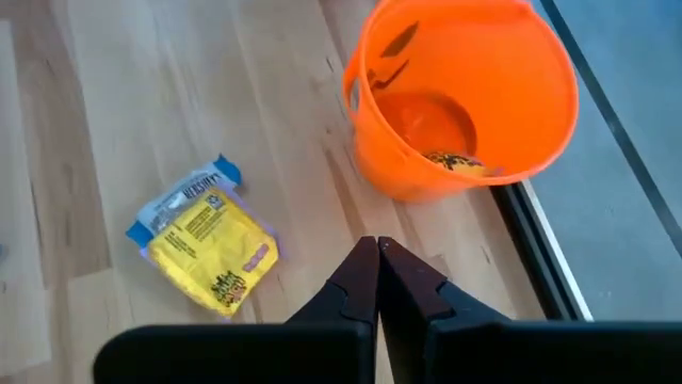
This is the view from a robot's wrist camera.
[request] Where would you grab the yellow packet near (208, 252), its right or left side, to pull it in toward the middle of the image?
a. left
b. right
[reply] b
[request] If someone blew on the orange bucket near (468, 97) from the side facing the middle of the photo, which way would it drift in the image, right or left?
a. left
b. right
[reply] b
